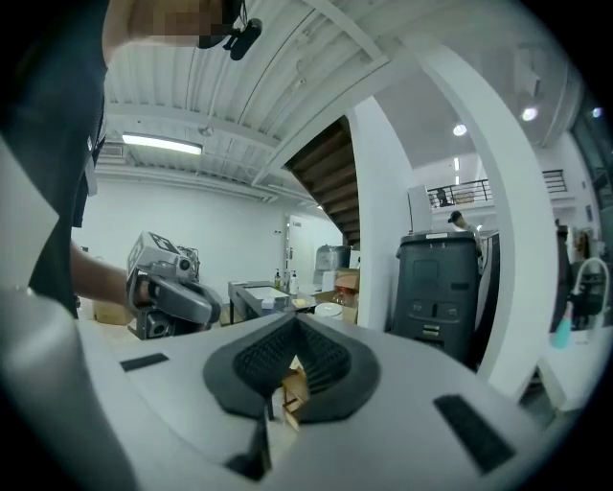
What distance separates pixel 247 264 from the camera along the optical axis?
10.148 ft

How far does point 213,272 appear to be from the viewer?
2660 millimetres

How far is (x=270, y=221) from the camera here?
11.543 ft

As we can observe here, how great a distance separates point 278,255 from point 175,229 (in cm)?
231.9

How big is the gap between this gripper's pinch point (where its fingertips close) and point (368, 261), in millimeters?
999

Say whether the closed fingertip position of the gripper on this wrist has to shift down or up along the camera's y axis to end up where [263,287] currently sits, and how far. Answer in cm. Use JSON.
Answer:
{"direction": "down", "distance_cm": 39.1}

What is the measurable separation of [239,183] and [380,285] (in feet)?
10.179

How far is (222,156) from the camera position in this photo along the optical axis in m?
2.141

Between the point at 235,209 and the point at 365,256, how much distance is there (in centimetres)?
292.9

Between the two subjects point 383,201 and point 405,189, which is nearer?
point 383,201

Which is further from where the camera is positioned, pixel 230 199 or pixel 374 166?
pixel 230 199

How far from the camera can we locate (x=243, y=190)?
2.800 metres

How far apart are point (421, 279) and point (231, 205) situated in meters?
3.390

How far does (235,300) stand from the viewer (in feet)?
3.912

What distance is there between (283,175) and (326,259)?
166.3 centimetres

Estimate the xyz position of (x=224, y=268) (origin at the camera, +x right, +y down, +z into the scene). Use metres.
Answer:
(-1.569, 0.495, 2.802)

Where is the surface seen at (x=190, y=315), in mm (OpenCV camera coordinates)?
(-123, 80, 130)

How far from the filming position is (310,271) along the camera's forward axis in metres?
4.017

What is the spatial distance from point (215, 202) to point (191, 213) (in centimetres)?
54.6

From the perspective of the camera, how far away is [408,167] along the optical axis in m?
2.237

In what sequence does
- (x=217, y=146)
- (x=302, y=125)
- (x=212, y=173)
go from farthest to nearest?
(x=212, y=173) → (x=217, y=146) → (x=302, y=125)

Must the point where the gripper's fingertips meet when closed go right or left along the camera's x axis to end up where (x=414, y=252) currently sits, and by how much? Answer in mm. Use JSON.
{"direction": "right", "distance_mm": 772}

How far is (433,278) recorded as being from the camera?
700mm

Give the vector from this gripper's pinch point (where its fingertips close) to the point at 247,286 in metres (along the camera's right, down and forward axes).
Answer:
(-0.519, 0.360, 1.275)

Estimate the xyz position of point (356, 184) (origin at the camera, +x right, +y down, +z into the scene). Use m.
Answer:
(0.910, -0.972, 2.132)

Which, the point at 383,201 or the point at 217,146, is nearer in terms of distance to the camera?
the point at 383,201

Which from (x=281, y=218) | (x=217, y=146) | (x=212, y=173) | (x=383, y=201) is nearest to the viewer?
(x=383, y=201)
